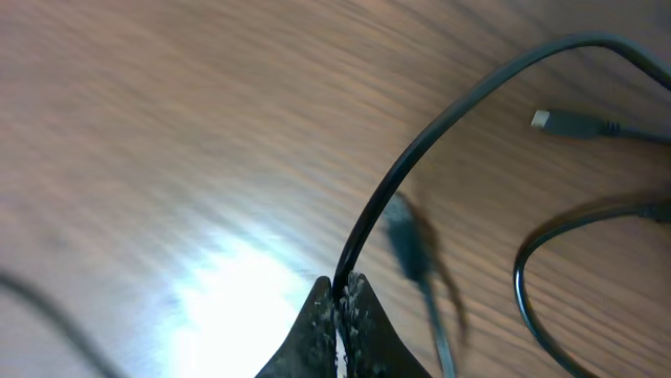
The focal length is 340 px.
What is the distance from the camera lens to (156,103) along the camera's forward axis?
0.179 metres

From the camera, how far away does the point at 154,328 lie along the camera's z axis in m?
0.191

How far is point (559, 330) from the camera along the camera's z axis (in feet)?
0.541

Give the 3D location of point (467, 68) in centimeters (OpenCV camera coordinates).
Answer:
(6.4, -5.6, 16.0)

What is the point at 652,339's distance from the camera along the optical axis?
160 millimetres

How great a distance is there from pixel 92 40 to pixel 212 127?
8.1 centimetres

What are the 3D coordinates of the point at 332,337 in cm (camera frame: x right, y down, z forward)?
(0.0, 2.9, 6.6)

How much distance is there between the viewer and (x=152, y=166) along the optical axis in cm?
18.3

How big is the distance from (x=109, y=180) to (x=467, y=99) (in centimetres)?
19.2

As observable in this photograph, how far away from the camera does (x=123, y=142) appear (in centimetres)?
18.4

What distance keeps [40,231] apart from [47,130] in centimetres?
5.8

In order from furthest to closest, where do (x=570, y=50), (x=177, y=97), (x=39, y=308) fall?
1. (x=39, y=308)
2. (x=177, y=97)
3. (x=570, y=50)

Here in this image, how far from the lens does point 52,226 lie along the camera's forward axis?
0.193 meters

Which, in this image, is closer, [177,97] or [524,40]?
[524,40]

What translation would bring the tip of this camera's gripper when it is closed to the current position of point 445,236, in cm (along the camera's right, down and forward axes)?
(5.6, -1.1, 7.3)

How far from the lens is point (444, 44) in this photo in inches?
6.30

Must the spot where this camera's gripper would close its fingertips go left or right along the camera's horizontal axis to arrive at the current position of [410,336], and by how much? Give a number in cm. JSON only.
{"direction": "right", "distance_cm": 4.0}

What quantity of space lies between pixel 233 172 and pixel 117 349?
126 millimetres

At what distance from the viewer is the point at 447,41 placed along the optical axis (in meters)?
0.160

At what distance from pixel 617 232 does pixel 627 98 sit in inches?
2.43

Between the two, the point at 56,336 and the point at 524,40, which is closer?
the point at 524,40

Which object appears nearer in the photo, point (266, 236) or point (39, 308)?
point (266, 236)

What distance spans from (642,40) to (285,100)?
164mm

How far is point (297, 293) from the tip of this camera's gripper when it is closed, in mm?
89

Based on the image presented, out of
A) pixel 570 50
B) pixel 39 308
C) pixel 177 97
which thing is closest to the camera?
pixel 570 50

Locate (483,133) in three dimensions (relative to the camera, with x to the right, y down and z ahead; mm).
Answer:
(72, -25, 161)

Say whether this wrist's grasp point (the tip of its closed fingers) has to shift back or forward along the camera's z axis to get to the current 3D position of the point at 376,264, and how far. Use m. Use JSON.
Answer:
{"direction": "forward", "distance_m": 0.078}
